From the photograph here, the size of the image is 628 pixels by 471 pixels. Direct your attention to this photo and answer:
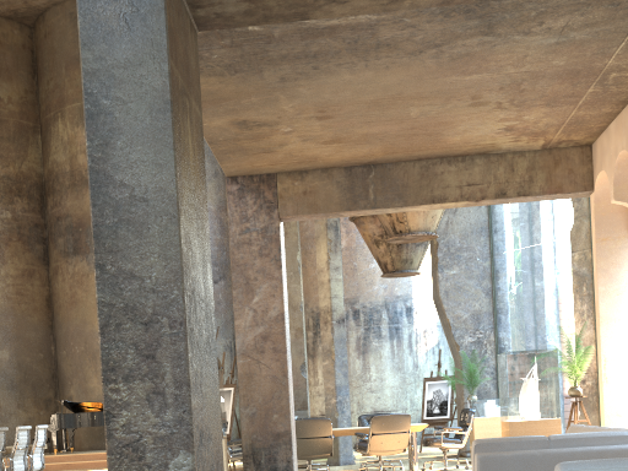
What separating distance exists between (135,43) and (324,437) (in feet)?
33.2

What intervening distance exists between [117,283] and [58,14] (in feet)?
79.7

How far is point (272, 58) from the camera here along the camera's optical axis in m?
9.18

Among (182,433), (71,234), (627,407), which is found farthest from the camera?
(71,234)

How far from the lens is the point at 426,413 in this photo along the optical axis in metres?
22.1

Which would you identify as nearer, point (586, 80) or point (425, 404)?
point (586, 80)

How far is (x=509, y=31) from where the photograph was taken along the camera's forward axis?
356 inches

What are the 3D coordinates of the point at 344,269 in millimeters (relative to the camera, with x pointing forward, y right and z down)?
(26602, 723, 827)

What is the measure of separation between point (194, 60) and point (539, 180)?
293 inches

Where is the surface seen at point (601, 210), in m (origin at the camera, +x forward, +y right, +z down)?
(13.10, 3.32, -0.25)

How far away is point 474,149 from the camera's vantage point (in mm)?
12888

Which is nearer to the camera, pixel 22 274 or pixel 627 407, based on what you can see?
pixel 627 407

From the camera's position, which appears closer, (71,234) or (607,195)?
(607,195)

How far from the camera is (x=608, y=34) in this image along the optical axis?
368 inches

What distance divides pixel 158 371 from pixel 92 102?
4.48ft

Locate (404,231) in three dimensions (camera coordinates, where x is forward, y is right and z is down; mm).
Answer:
(17599, 1418, -41)

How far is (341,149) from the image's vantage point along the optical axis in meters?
12.4

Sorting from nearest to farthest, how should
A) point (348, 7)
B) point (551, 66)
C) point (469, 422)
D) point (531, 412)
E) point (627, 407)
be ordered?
point (348, 7) → point (551, 66) → point (627, 407) → point (469, 422) → point (531, 412)

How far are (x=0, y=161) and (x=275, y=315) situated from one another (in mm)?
17094

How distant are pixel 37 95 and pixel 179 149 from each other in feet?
82.1

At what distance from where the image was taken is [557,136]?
12631mm

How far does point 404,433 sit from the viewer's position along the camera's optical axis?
1497cm

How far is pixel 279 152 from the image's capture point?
12.3 metres
